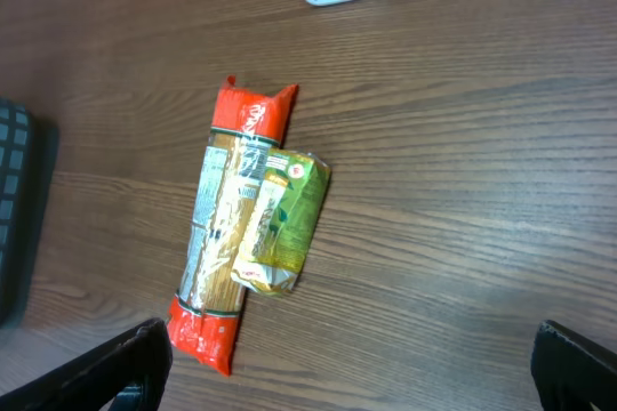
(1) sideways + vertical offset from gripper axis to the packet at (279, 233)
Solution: To line the gripper up with the packet at (279, 233) in its own frame, it should move 6.7 centimeters to the left and 9.5 centimeters down.
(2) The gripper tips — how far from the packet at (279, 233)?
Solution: The fingertips are 25.5 centimeters from the packet at (279, 233).
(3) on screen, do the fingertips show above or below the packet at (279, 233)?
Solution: In the image, the fingertips are below the packet at (279, 233).
